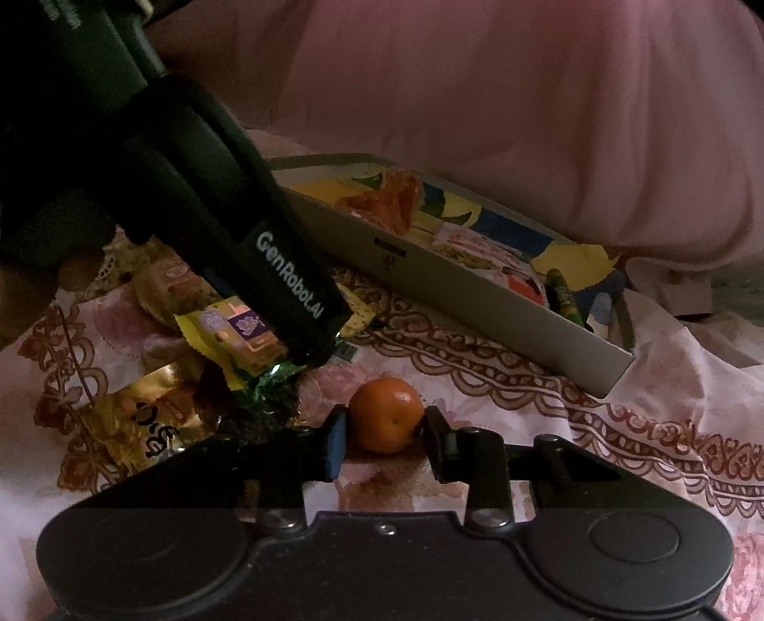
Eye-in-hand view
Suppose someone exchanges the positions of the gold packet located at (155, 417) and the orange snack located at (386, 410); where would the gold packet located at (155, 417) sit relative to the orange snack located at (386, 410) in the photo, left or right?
right

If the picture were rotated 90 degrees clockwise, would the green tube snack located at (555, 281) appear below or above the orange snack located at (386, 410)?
below

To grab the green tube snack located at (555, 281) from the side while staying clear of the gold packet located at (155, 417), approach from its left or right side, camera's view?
right

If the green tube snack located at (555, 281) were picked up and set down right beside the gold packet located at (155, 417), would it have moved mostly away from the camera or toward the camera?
toward the camera

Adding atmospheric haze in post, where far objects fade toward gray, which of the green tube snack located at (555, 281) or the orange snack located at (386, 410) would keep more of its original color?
the orange snack

